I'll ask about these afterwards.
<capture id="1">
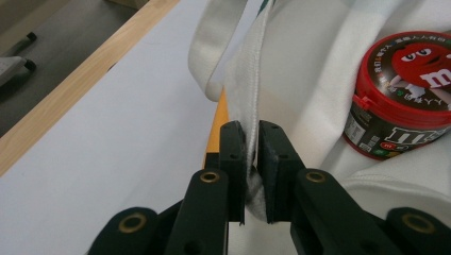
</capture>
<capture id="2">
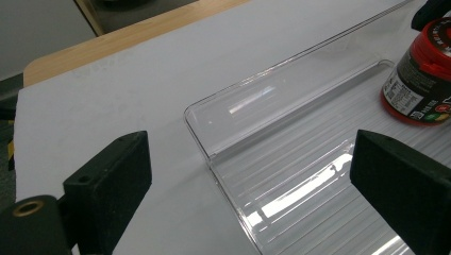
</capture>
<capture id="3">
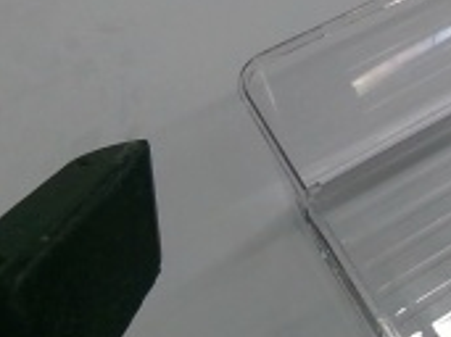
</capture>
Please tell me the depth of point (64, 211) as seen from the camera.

7.7 cm from the camera.

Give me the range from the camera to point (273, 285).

Estimated at 20.6 cm.

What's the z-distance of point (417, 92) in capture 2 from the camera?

Point (417, 92) in capture 2 sits about 19.7 cm away.

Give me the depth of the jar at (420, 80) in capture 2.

19.1 cm.

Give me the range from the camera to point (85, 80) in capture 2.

Roughly 30.8 cm.

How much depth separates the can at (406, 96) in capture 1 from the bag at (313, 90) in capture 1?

The bag at (313, 90) in capture 1 sits 4.4 cm further back.

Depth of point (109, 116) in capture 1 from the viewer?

Around 27.3 cm.

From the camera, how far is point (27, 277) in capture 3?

Approximately 6.7 cm.

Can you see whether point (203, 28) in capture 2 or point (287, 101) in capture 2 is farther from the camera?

Point (203, 28) in capture 2 is further away.

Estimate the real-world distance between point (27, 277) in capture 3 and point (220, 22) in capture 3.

My estimate is 22.8 cm.

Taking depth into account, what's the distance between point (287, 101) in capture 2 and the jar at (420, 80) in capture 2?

I'd say 11.5 cm.

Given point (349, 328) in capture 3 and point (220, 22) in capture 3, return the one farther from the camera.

Point (220, 22) in capture 3 is further away.

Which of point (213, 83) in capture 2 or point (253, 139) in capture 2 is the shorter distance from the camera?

Closer: point (253, 139) in capture 2

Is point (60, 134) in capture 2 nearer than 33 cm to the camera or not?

yes

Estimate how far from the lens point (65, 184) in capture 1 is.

Somewhere near 24.1 cm.

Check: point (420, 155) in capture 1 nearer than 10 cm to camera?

no

